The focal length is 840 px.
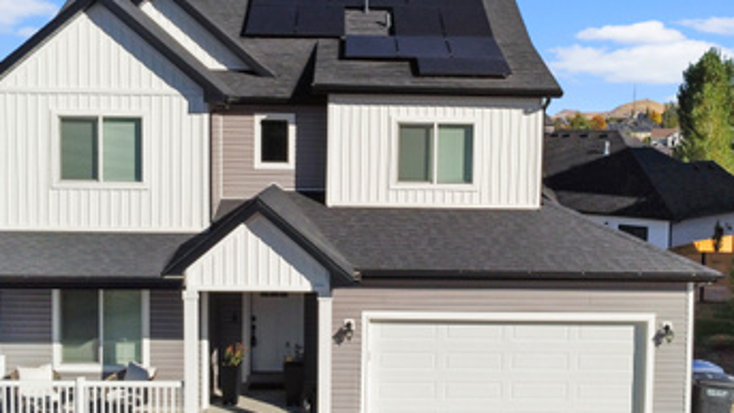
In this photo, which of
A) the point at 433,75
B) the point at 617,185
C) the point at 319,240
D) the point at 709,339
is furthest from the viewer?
the point at 617,185

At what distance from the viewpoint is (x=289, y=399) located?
14137 millimetres

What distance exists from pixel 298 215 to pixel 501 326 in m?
3.71

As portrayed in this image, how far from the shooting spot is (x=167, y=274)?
12706 mm

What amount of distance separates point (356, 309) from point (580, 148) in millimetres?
29650

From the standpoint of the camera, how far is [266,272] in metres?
12.6

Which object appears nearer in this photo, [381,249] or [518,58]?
[381,249]

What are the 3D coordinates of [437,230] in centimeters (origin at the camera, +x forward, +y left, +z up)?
(1430, -121, -40)

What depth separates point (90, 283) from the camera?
506 inches

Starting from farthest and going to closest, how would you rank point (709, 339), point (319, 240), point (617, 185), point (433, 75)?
point (617, 185)
point (709, 339)
point (433, 75)
point (319, 240)

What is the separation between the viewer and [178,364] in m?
14.3

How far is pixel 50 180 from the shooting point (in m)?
14.4

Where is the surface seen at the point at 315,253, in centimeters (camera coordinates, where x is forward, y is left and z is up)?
(1237, 75, -69)

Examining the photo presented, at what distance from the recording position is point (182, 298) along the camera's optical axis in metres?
13.2

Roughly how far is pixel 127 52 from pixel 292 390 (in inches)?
248

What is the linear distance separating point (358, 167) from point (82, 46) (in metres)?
5.11

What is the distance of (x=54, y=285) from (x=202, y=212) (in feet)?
8.93

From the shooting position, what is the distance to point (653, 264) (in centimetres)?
1325

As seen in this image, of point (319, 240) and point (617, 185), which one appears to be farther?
point (617, 185)

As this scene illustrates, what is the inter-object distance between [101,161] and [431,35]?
704 centimetres

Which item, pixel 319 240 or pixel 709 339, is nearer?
pixel 319 240

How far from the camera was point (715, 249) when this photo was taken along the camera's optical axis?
3375 centimetres

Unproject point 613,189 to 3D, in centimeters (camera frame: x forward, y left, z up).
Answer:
(3427, -1010, 70)
